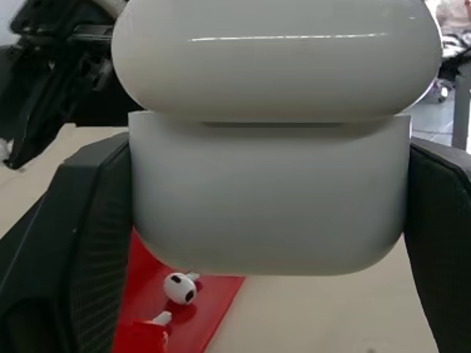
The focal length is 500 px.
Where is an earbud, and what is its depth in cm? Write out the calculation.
Position in the image: (178, 286)
Opposite edges: (164, 289), (196, 289)
Span in the image = 196 - 164 = 32 px
Real span: about 1.9 cm
Distance from the camera = focal length * real span / span in the image = 500 * 1.9 / 32 = 29.7 cm
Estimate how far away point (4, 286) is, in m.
0.061
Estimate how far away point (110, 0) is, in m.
0.262
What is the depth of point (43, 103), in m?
0.240
